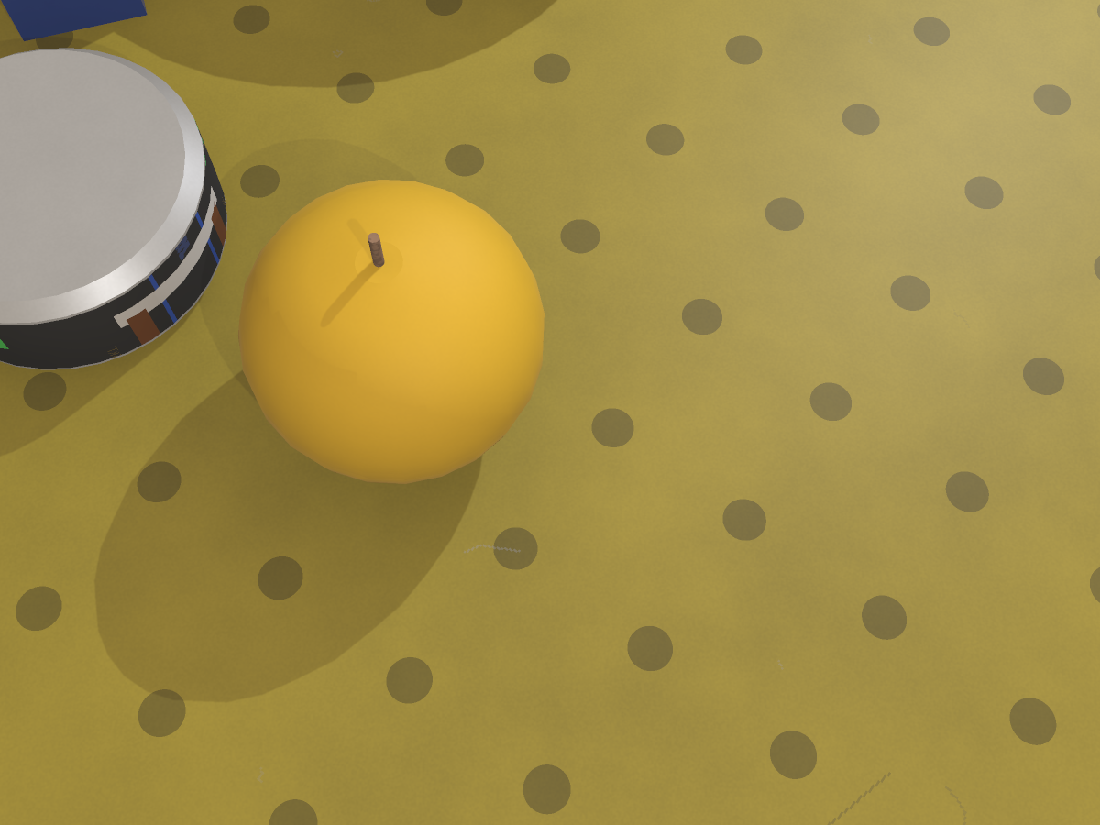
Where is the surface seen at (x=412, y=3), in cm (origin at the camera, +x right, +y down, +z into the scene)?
(-4.3, -12.8, 38.5)

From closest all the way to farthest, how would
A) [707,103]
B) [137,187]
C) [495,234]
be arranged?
[495,234], [137,187], [707,103]

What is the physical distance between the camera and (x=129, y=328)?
0.321m

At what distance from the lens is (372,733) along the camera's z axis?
29.6cm

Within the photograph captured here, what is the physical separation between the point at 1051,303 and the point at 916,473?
0.223ft

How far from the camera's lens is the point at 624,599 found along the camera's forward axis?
310 mm

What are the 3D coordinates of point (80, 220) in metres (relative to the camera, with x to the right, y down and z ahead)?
(-0.119, -0.049, 0.311)

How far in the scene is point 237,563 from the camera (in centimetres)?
31.2

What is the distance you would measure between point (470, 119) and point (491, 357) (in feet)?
0.393

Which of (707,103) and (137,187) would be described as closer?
(137,187)

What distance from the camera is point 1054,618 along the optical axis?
310 millimetres

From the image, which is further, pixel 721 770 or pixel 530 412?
pixel 530 412

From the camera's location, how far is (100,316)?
12.20 inches

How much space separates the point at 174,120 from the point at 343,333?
0.324 ft

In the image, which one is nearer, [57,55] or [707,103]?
[57,55]

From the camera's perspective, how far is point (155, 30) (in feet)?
1.242

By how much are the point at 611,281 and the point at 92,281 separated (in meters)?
0.138

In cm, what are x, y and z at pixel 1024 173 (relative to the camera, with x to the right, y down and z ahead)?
(14.0, -7.1, 36.4)

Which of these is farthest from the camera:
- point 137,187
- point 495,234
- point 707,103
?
point 707,103

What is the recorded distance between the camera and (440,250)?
0.896 feet

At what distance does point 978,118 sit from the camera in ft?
1.218

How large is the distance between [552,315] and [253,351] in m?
0.093

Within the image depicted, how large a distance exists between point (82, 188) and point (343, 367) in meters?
0.101
